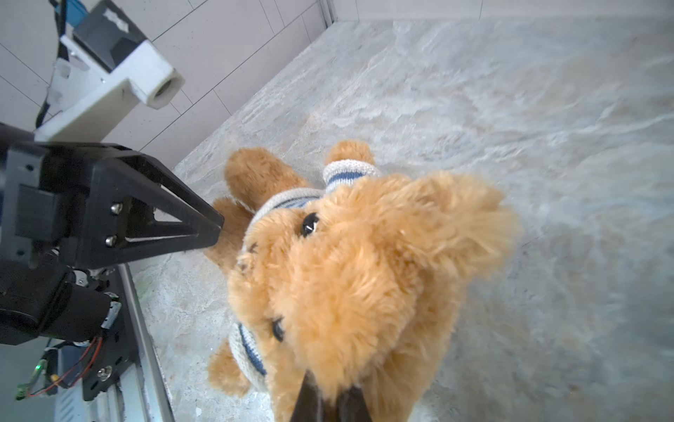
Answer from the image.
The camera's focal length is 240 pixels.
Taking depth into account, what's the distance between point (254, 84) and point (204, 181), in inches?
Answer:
12.9 inches
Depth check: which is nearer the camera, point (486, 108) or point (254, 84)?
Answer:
Point (486, 108)
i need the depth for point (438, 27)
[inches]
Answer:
17.9 inches
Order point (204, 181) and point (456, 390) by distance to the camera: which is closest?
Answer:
Point (456, 390)
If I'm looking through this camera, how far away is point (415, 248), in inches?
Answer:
3.1 inches
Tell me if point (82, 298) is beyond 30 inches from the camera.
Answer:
No
